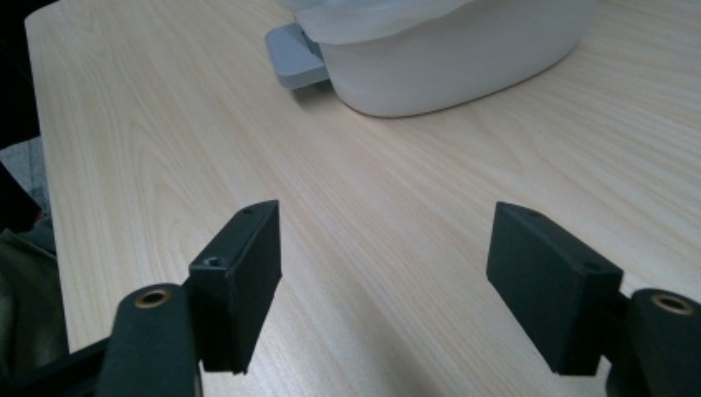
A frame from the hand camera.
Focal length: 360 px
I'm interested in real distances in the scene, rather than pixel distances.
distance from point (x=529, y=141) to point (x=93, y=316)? Around 9.9 in
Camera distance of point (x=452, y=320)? Around 6.0 in
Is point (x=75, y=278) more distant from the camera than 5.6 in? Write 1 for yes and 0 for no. 1
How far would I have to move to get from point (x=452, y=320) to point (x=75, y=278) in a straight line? Around 8.0 in
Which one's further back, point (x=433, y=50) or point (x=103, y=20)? Point (x=103, y=20)
